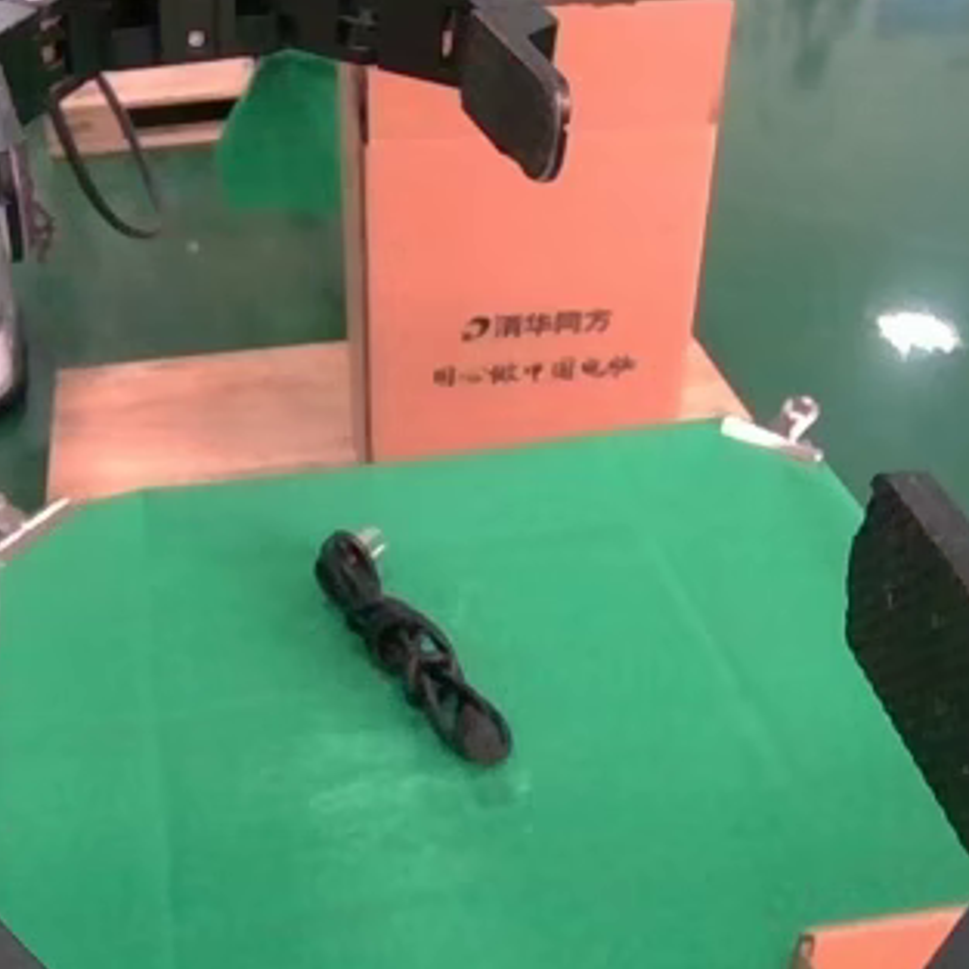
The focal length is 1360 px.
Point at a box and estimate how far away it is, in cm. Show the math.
Location: (521, 289)
Edges: (349, 199), (708, 192)
Span in the image = sqrt((708 - 349)**2 + (199 - 192)**2) = 359 px
Physical span ~ 43.9 cm
Distance from the camera = focal length * physical span / span in the image = 1360 * 43.9 / 359 = 166.3 cm
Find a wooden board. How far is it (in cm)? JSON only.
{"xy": [202, 419], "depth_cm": 243.7}
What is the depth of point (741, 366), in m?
2.433
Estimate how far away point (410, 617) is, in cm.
84.0
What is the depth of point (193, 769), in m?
0.763
